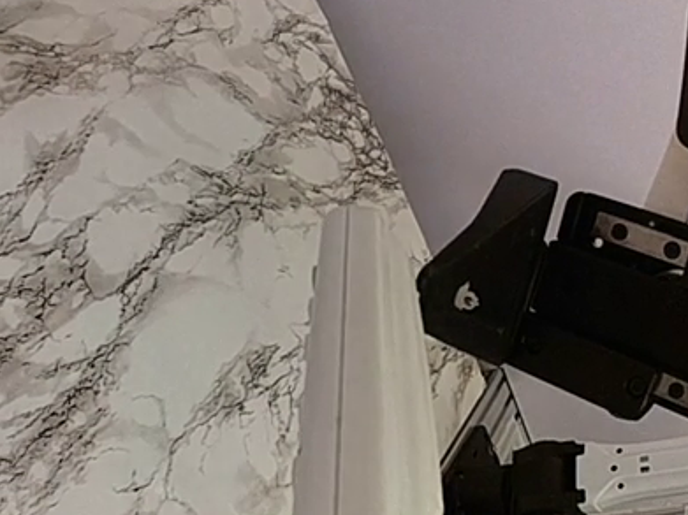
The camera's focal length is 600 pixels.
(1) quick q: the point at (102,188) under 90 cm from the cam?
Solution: Yes.
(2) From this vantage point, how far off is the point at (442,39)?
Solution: Approximately 66.4 cm.
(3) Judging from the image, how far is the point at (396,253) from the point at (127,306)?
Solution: The distance is about 28.9 cm.
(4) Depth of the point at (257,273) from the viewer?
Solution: The point at (257,273) sits about 47.6 cm away.
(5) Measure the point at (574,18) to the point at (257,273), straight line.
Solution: Around 43.8 cm, point to point.
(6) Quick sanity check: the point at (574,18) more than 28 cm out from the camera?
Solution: Yes.
